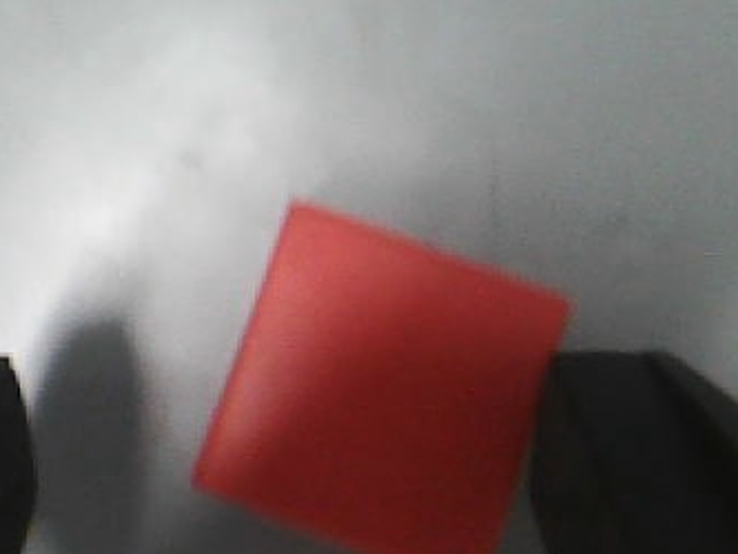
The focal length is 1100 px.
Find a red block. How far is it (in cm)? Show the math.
Pixel: (377, 408)
Endpoints: (333, 542), (438, 250)
Size in pixels = √((438 - 333)² + (542 - 250)²) = 310 px
Real size ≈ 3.5 cm
Depth = focal length · real size / size in pixels = 1100 · 3.5 / 310 = 12.4 cm
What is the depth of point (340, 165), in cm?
16.6
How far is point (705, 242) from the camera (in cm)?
16.3
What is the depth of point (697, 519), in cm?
8.8
